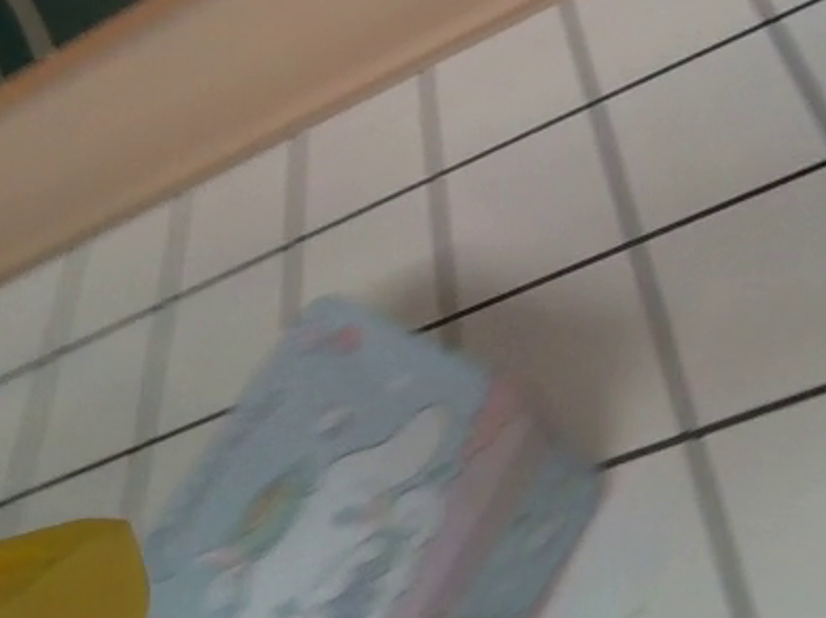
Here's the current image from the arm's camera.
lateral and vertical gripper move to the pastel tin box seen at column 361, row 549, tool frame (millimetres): 59 to the left; 137 down
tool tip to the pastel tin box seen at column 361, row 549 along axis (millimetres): 133
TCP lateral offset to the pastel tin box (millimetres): 59 to the left
